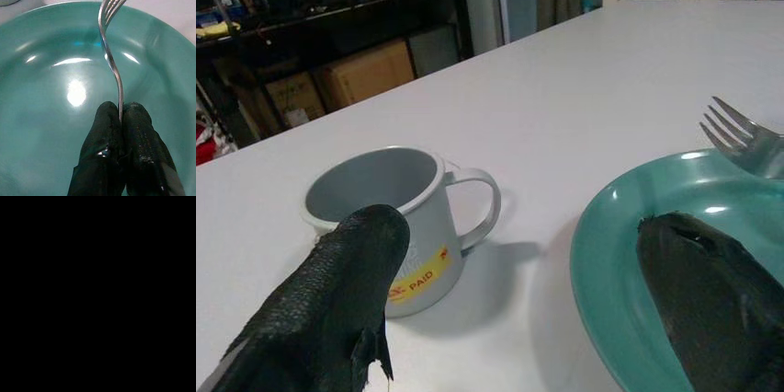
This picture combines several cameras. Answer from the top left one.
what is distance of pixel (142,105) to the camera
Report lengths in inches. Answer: 5.0 inches
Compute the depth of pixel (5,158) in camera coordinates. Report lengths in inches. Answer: 4.8 inches
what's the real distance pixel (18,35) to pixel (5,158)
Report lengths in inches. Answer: 4.0 inches
